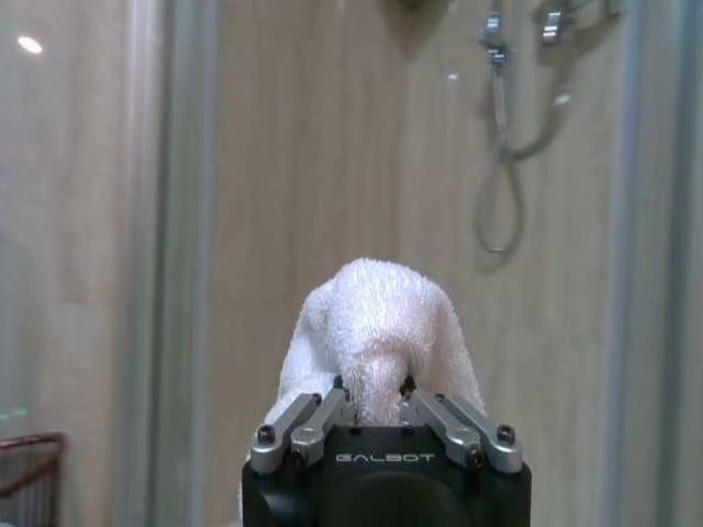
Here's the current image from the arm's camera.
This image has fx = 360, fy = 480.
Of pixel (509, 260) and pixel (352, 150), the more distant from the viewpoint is pixel (352, 150).
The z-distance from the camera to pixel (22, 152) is 482 mm.
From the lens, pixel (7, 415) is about 476 mm away.
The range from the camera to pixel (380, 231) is 815 mm.
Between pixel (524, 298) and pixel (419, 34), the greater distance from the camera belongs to pixel (419, 34).
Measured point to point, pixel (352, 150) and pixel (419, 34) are 265 mm apart.
